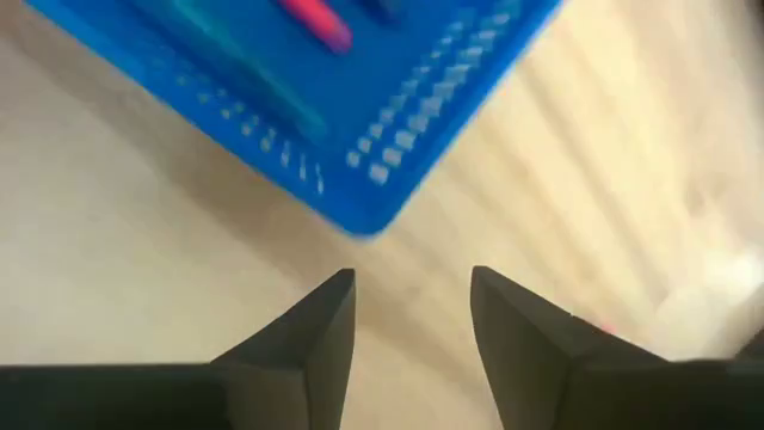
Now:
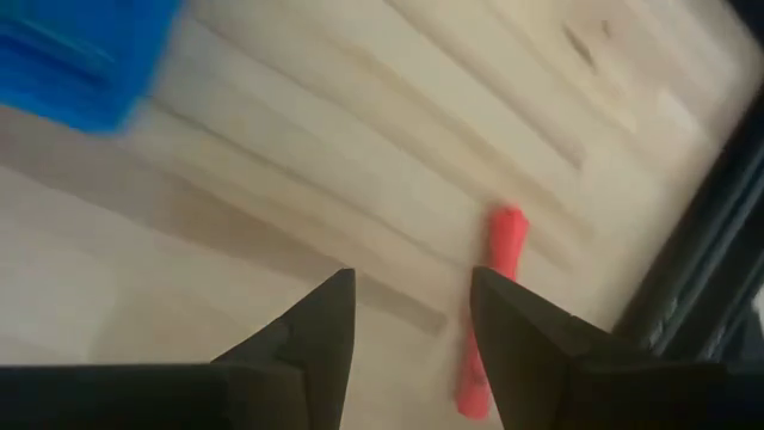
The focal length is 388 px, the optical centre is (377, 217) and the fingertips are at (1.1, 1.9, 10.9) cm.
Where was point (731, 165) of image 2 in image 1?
out of view
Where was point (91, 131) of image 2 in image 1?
[357, 234]
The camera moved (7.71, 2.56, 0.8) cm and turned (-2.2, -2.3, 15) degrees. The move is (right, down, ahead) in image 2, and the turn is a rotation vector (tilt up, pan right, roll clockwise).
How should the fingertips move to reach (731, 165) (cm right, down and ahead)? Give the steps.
Match in image 1: out of view, so can't triangulate
Depth by eye ≈ 25.1 cm
Right of the camera ≈ 23.2 cm
Down from the camera ≈ -3.4 cm
From the fingertips = (right, down, depth) − fingertips = (23.2, -3.4, 25.1) − (1.1, 1.9, 10.9) = (22.1, -5.3, 14.2) cm
Would closing now pinch that exact spot? no
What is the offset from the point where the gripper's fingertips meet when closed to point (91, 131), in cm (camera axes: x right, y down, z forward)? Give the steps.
Match in image 1: (357, 234)
Lens distortion: small
Without the rotation = (357, 234) rotated by (2.2, 2.3, -15) degrees = (376, 222)
Shift in x = 376 − 91 = 285 px
Pixels from centre = 376 − 377 = -1 px
Depth = (focal length × move right − pixels from centre × move ahead) ÷ shift = (388 × 7.71 − (-1) × 0.8) ÷ 285 = (2991.48 − (-0.8)) ÷ 285 = 2992.28 ÷ 285 = 10.5 cm
Right of the camera ≈ -7.9 cm
Down from the camera ≈ -2.4 cm
From the fingertips = (right, down, depth) − fingertips = (-7.9, -2.4, 10.5) − (1.1, 1.9, 10.9) = (-9.0, -4.3, -0.4) cm
Would closing now pinch that exact spot? no
